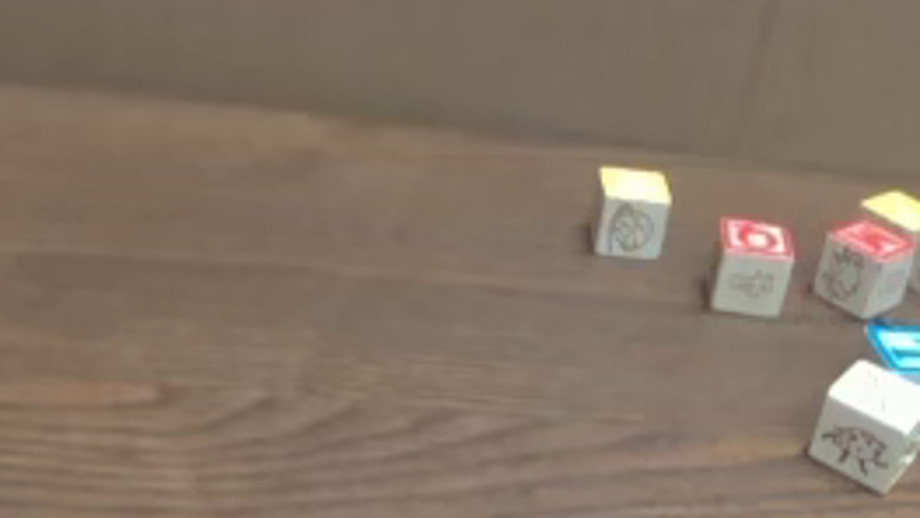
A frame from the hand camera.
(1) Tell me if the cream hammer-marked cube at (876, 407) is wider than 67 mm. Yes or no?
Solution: no
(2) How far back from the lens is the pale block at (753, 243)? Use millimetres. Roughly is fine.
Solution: 476 mm
